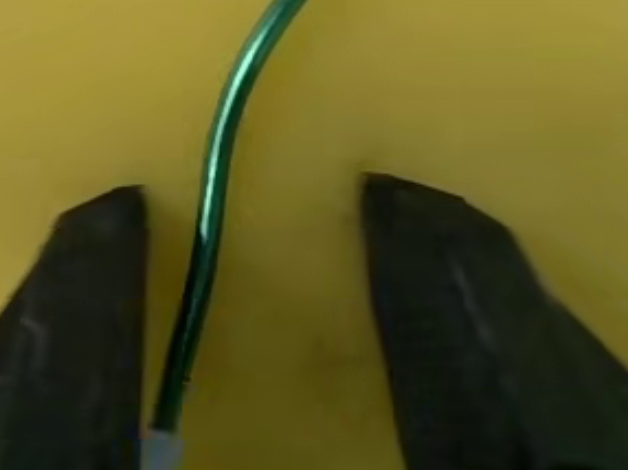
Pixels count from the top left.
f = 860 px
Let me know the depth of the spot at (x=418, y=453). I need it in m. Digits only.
0.084
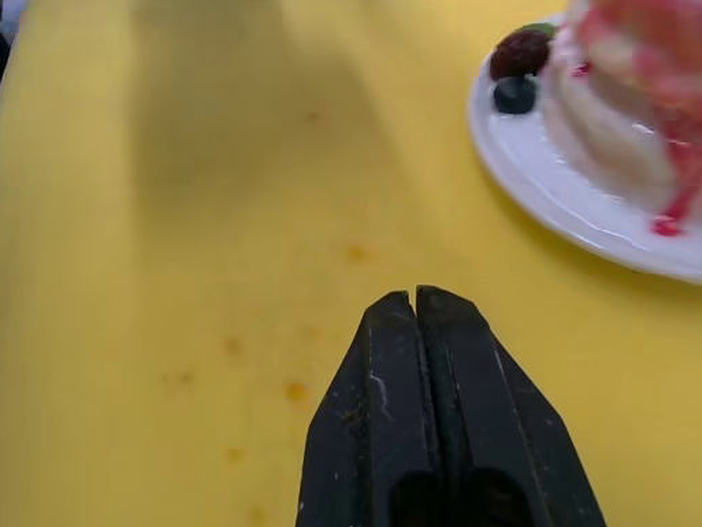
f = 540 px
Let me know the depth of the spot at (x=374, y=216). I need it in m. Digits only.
0.161
